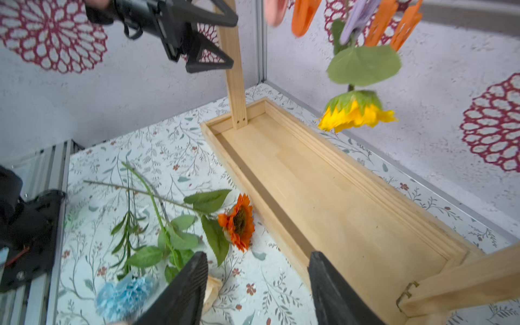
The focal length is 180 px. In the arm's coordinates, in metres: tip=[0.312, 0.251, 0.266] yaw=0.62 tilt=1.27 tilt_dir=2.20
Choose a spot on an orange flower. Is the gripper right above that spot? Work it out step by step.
Orange flower: pixel (237, 222)
Spot straight below the gripper: below the image
Offset right in the image: about -0.045 m
Offset up in the image: about 0.126 m
Image right, in the arm's axes = (cos(yaw), sin(yaw)) = (cos(0.62), sin(0.62)) = (0.814, 0.581)
Image up, in the arm's axes = (-sin(yaw), cos(yaw)) = (-0.581, 0.814)
Move = offset right * image right + offset up * image up = -0.045 * (0.814, 0.581) + 0.126 * (-0.581, 0.814) = (-0.110, 0.076) m
Goal = tip + move = (0.312, 0.251) + (-0.110, 0.076) = (0.202, 0.327) m
Length of the move = sqrt((-0.110)^2 + 0.076^2) = 0.134 m
Lined up (within 0.02 m)? 0.134 >= 0.02, so no
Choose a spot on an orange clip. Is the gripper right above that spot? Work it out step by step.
Orange clip: pixel (389, 12)
Spot straight below the gripper: below the image
Offset right in the image: about 0.157 m
Offset up in the image: about 0.239 m
Image right, in the arm's axes = (cos(yaw), sin(yaw)) = (cos(0.62), sin(0.62)) = (0.814, 0.581)
Image up, in the arm's axes = (-sin(yaw), cos(yaw)) = (-0.581, 0.814)
Move = offset right * image right + offset up * image up = 0.157 * (0.814, 0.581) + 0.239 * (-0.581, 0.814) = (-0.011, 0.286) m
Goal = tip + move = (0.312, 0.251) + (-0.011, 0.286) = (0.301, 0.537) m
Length of the move = sqrt((-0.011)^2 + 0.286^2) = 0.286 m
Lined up (within 0.02 m)? 0.286 >= 0.02, so no
